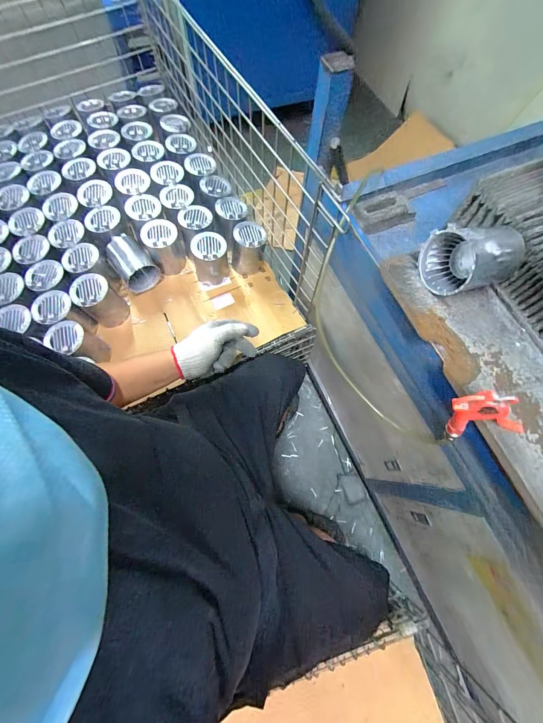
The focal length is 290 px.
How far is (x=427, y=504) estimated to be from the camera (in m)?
0.672

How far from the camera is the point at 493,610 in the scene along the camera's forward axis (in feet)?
1.915

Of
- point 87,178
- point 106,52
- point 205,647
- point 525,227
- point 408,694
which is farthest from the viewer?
point 106,52

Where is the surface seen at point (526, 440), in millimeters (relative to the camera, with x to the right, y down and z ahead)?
(342, 106, 395)

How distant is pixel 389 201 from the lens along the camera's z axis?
654 millimetres

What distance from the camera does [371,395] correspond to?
72.9cm

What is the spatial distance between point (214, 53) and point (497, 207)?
1.977 feet

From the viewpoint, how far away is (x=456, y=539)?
2.012ft

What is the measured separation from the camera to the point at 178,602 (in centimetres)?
27.3

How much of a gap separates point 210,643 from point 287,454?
2.914ft

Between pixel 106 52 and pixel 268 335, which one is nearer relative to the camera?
pixel 268 335

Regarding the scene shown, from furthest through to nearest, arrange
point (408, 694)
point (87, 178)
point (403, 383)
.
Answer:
point (87, 178) → point (408, 694) → point (403, 383)

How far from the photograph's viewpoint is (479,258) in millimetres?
403

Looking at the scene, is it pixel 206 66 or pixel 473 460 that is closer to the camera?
pixel 473 460

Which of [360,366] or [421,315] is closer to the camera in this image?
[421,315]

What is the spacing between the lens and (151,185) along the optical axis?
0.792m

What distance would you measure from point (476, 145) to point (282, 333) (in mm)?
660

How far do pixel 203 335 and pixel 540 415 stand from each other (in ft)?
1.755

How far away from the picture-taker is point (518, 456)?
38.4cm

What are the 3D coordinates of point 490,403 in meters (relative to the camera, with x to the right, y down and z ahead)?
(0.247, 0.047, 0.332)

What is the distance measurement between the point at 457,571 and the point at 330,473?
0.515m

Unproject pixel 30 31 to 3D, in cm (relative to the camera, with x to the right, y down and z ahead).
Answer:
(-63.9, -87.7, 78.2)

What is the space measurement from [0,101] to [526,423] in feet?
4.908
